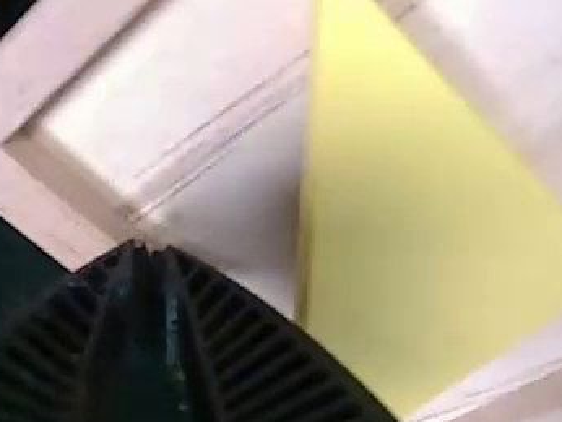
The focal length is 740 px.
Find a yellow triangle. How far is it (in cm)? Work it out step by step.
Position in the image: (421, 210)
Edge pixels: (299, 269), (475, 109)
Span in pixels = sqrt((475 - 299)^2 + (269 - 109)^2) = 238 px
Real span: about 3.9 cm
Depth = focal length * real span / span in pixels = 740 * 3.9 / 238 = 12.1 cm
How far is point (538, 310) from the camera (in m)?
0.124
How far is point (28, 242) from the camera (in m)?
0.128
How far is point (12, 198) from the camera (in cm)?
11.8
